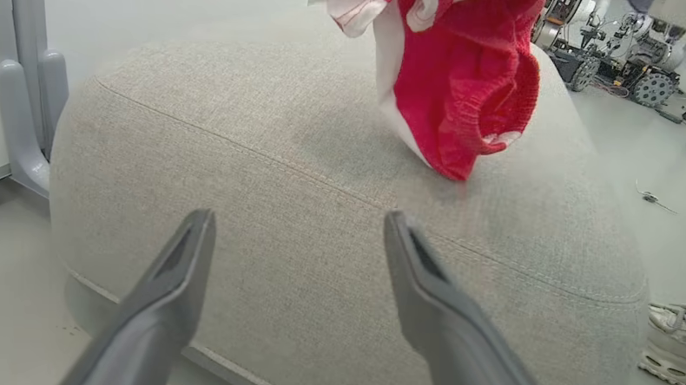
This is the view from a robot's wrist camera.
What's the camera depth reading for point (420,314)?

I'd say 86 millimeters.

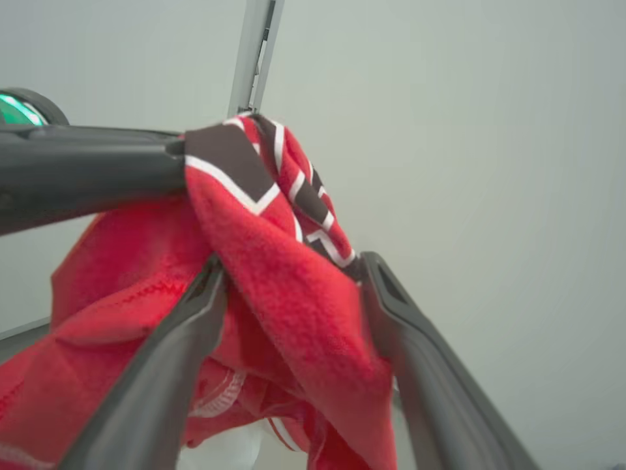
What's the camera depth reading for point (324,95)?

I'd say 670 millimeters.

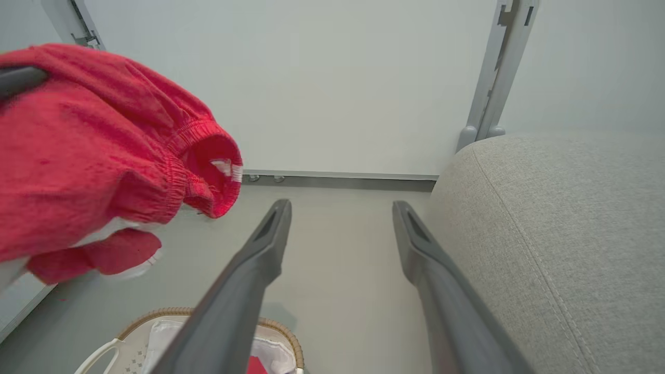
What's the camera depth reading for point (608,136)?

I'd say 352 millimeters.

